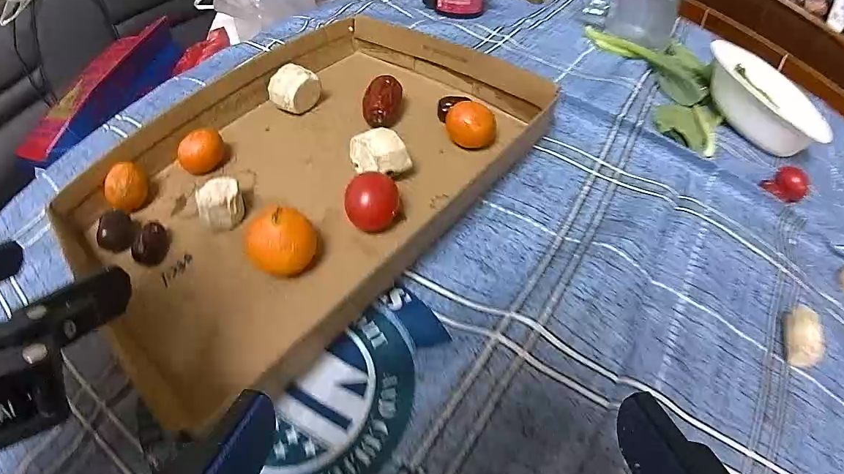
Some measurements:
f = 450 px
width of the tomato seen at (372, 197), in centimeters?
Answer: 3.0 centimeters
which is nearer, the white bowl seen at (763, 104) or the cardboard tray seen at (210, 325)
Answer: the cardboard tray
